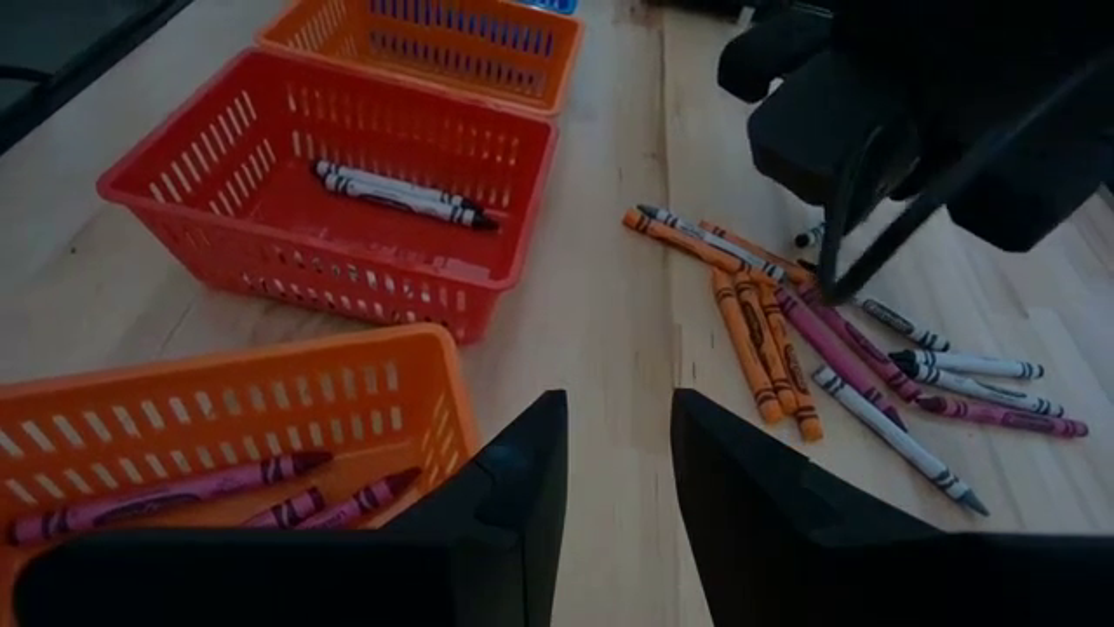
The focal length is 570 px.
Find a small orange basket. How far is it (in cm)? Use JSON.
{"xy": [354, 394], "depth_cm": 19.2}
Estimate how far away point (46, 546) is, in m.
0.17
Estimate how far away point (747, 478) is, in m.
0.07
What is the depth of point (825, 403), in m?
0.27
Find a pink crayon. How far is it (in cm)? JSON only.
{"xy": [810, 330], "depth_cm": 29.3}
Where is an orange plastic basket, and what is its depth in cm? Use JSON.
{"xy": [493, 49], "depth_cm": 35.8}
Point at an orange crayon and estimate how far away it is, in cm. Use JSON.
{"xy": [756, 375], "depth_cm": 26.6}
